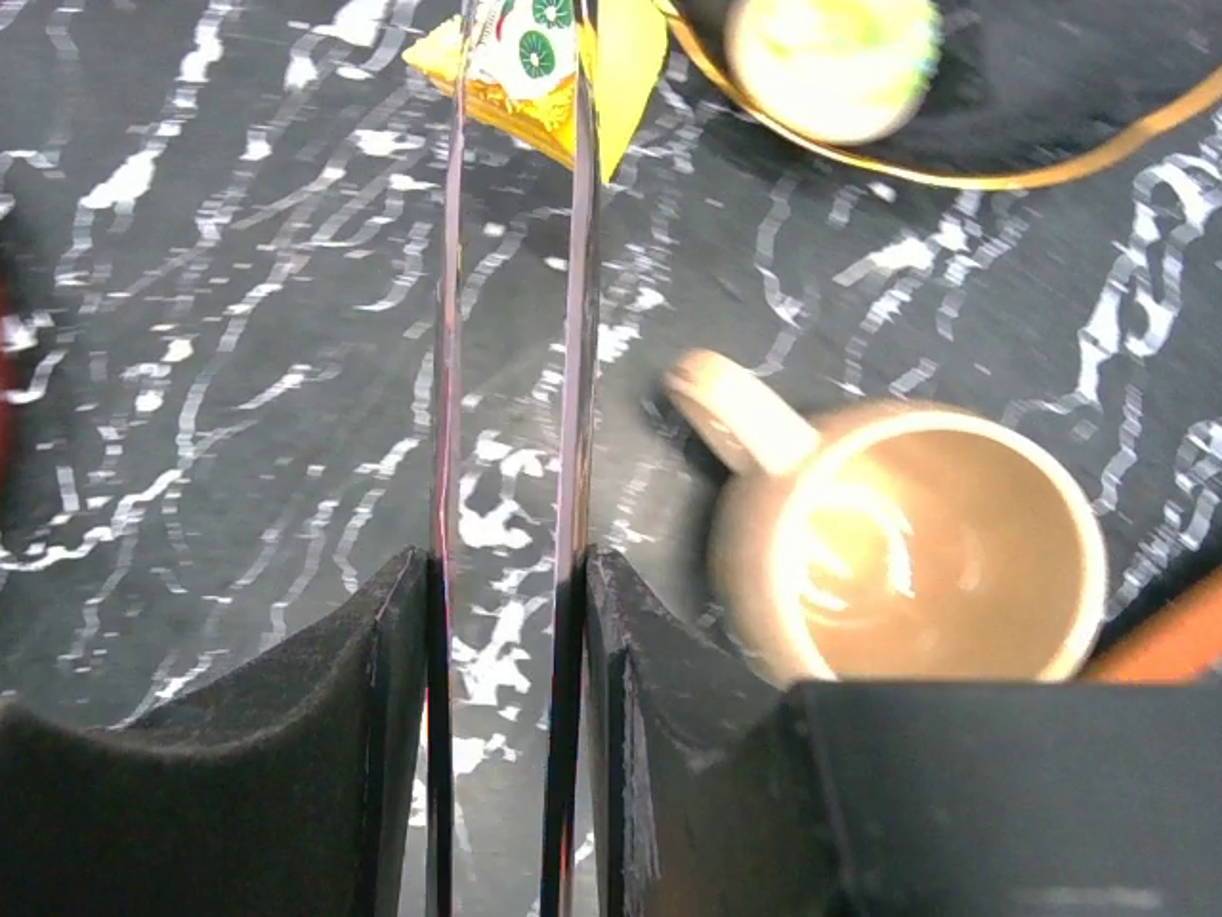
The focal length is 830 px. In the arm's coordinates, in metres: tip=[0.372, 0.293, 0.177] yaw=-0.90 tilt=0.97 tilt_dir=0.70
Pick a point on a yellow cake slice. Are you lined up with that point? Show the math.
Yellow cake slice: pixel (531, 67)
Spot straight below the gripper: (540, 555)
Gap right in the image ~ 0.003 m
Gap up in the image ~ 0.112 m
Image right, in the arm's axes = (cos(yaw), sin(yaw)) = (cos(-0.90), sin(-0.90)) = (0.622, -0.783)
Image up, in the arm's axes = (-sin(yaw), cos(yaw)) = (0.783, 0.622)
Move = gap right * image right + gap up * image up = 0.003 * (0.622, -0.783) + 0.112 * (0.783, 0.622) = (0.090, 0.067) m
Target = tip + move = (0.372, 0.293) + (0.090, 0.067) = (0.462, 0.360) m
Length of the move = sqrt(0.090**2 + 0.067**2) = 0.112 m
Lined up (within 0.02 m)? 0.112 >= 0.02, so no
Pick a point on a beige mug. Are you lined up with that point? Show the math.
Beige mug: pixel (904, 554)
Spot straight below the gripper: (540, 555)
Gap right in the image ~ 0.129 m
Gap up in the image ~ -0.002 m
Image right, in the arm's axes = (cos(yaw), sin(yaw)) = (cos(-0.90), sin(-0.90)) = (0.622, -0.783)
Image up, in the arm's axes = (-sin(yaw), cos(yaw)) = (0.783, 0.622)
Move = gap right * image right + gap up * image up = 0.129 * (0.622, -0.783) + (-0.002) * (0.783, 0.622) = (0.079, -0.102) m
Target = tip + move = (0.372, 0.293) + (0.079, -0.102) = (0.451, 0.191) m
Length of the move = sqrt(0.079**2 + (-0.102)**2) = 0.129 m
Lined up (within 0.02 m)? 0.129 >= 0.02, so no
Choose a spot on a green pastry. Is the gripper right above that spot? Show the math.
Green pastry: pixel (831, 58)
Spot straight below the gripper: (540, 555)
Gap right in the image ~ 0.099 m
Gap up in the image ~ 0.162 m
Image right, in the arm's axes = (cos(yaw), sin(yaw)) = (cos(-0.90), sin(-0.90)) = (0.622, -0.783)
Image up, in the arm's axes = (-sin(yaw), cos(yaw)) = (0.783, 0.622)
Move = gap right * image right + gap up * image up = 0.099 * (0.622, -0.783) + 0.162 * (0.783, 0.622) = (0.188, 0.023) m
Target = tip + move = (0.372, 0.293) + (0.188, 0.023) = (0.560, 0.316) m
Length of the move = sqrt(0.188**2 + 0.023**2) = 0.189 m
Lined up (within 0.02 m)? 0.189 >= 0.02, so no
